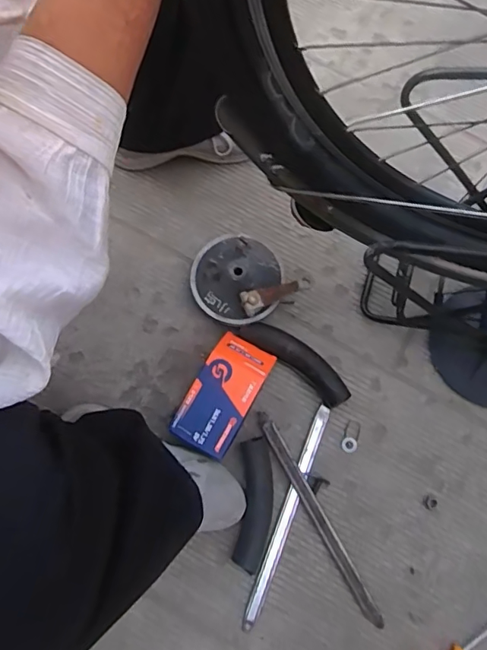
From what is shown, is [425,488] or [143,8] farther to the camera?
[425,488]

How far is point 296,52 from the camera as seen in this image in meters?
0.409

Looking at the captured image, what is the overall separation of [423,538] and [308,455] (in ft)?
0.589

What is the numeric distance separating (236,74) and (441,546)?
0.600 m

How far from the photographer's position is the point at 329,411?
0.673 meters

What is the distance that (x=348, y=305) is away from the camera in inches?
28.19

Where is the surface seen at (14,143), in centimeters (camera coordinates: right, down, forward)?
(-9.9, -7.8, 21.8)

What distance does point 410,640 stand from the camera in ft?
2.010

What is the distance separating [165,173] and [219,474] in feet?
1.448

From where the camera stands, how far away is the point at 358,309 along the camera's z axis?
714 mm

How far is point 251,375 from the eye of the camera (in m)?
0.632

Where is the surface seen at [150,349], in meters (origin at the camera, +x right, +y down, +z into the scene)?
(-0.129, 0.034, 0.697)

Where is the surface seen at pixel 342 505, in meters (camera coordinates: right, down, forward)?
(0.128, 0.234, 0.648)

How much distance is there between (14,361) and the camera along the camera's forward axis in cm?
24.2

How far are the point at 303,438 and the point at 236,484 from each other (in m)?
0.107

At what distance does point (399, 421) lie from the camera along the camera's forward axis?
26.56 inches

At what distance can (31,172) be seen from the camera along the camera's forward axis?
22.4 centimetres

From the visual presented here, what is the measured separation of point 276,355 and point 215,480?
0.592ft

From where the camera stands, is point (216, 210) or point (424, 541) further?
point (216, 210)

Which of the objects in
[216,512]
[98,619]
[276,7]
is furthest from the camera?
[216,512]

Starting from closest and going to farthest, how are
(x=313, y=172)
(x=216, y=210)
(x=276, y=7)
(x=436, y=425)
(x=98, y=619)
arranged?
1. (x=98, y=619)
2. (x=276, y=7)
3. (x=313, y=172)
4. (x=436, y=425)
5. (x=216, y=210)

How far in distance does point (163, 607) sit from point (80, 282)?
0.523 m
